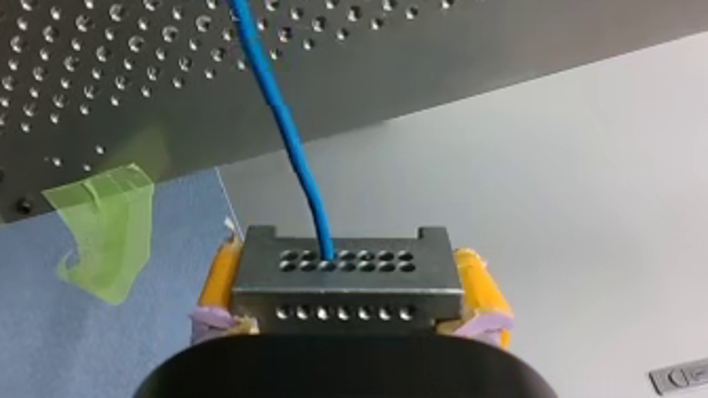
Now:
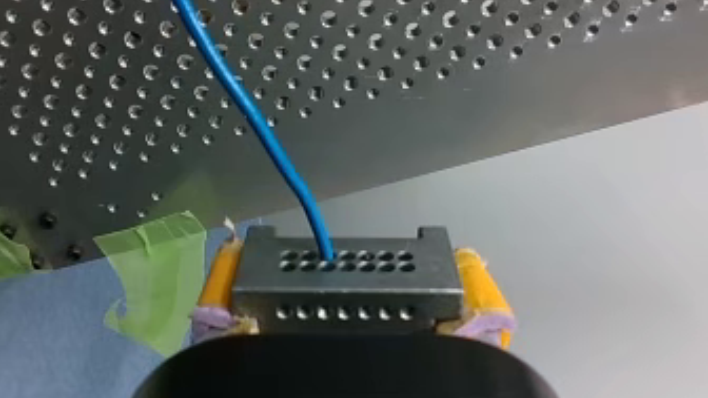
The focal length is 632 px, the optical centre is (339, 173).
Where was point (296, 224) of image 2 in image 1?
[242, 176]
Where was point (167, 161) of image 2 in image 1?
[108, 113]
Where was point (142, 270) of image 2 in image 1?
[92, 223]
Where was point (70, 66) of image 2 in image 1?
[3, 18]
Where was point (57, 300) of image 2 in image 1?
[18, 256]
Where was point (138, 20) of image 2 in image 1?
out of view
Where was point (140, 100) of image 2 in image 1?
[75, 51]
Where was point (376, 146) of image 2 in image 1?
[315, 97]
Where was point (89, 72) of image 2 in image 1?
[23, 24]
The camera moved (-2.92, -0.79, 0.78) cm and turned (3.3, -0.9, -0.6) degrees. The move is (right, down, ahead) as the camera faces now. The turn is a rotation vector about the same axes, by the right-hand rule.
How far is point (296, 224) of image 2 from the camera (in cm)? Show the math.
Same point in image 1: (242, 176)
Lens distortion: small
Corrected for the turn = (242, 176) rotated by (-3.3, 0.9, 0.6) degrees = (252, 211)
Shift in x = 252 - 296 = -44 px
Pixels from centre = 252 - 339 = -87 px
Depth = (focal length * move right - pixels from centre * move ahead) / shift = (632 * (-2.92) - (-87) * 0.78) / (-44) = (-1845.44 - (-67.86)) / (-44) = -1777.58 / (-44) = 40.4 cm
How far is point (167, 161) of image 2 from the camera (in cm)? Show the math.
Same point in image 1: (108, 113)
Lens distortion: small
Corrected for the turn = (108, 113) rotated by (-3.3, 0.9, 0.6) degrees = (121, 147)
Shift in x = 121 - 167 = -46 px
Pixels from centre = 121 - 339 = -218 px
Depth = (focal length * move right - pixels from centre * move ahead) / shift = (632 * (-2.92) - (-218) * 0.78) / (-46) = (-1845.44 - (-170.04)) / (-46) = -1675.4 / (-46) = 36.4 cm
